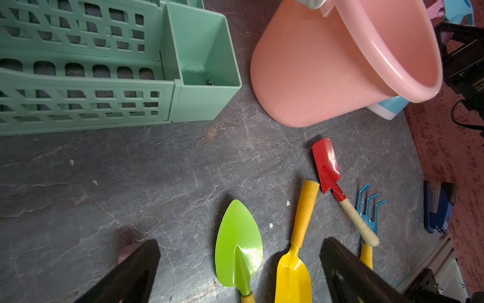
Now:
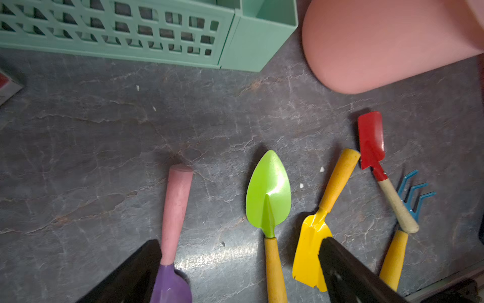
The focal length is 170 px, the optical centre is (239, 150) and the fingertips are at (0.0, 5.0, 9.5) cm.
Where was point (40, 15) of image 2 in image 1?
out of view
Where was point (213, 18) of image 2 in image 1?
[152, 89]
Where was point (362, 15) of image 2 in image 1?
[297, 71]
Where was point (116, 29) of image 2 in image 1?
[32, 110]
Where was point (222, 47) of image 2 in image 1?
[168, 108]
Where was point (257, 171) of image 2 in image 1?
[224, 225]
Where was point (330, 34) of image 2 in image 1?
[275, 82]
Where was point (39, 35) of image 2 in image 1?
out of view
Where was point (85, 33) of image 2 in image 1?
out of view
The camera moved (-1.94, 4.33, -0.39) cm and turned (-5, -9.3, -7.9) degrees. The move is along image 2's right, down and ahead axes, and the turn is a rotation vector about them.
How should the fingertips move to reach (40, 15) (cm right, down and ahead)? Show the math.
Match in image 1: out of view, so can't triangulate
Estimated depth: about 14.7 cm
Right of the camera: about -17.2 cm
Down from the camera: about -11.0 cm
Offset = (right, down, depth) - fingertips = (-17.2, -11.0, 14.7) - (0.0, 5.0, 9.5) = (-17.2, -16.0, 5.2) cm
Between the fingers? no
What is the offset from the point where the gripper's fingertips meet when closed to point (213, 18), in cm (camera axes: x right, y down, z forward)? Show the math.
Match in image 1: (152, 89)
Lens distortion: small, but non-square pixels can throw off triangulation
Estimated depth: about 15.8 cm
Right of the camera: about -2.4 cm
Down from the camera: about -11.5 cm
Offset = (right, down, depth) - fingertips = (-2.4, -11.5, 15.8) - (0.0, 5.0, 9.5) = (-2.4, -16.5, 6.3) cm
Between the fingers? no
